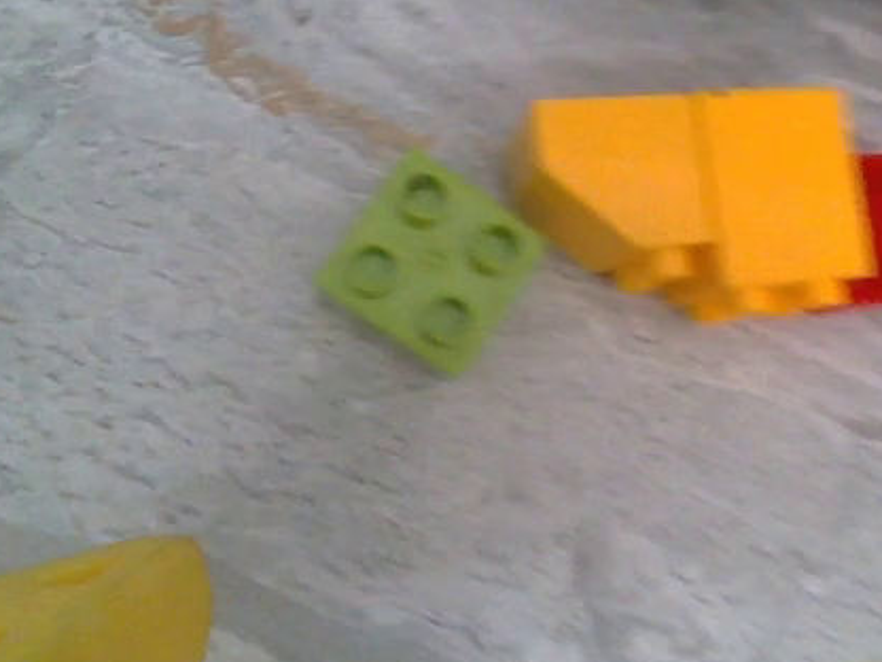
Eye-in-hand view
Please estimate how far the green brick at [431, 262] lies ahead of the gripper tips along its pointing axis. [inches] 2.7 in
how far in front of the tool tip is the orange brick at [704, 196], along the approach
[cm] 7.7 cm
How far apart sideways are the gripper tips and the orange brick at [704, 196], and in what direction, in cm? 2.5 cm to the right
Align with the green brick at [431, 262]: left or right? left
